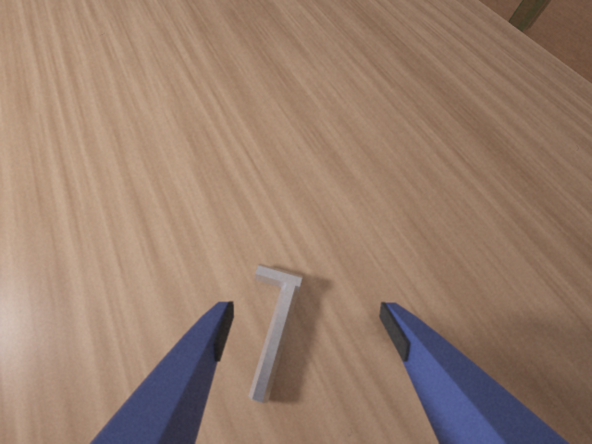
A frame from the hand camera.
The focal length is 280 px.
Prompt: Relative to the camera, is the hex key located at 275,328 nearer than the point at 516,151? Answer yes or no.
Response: yes

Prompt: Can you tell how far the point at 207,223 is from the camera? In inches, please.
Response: 6.9

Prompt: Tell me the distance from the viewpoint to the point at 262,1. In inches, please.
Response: 11.0

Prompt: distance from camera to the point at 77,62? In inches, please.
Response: 9.2

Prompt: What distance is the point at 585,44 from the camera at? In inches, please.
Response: 60.7

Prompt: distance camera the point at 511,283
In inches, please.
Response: 6.4

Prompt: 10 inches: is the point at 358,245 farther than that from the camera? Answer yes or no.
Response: no

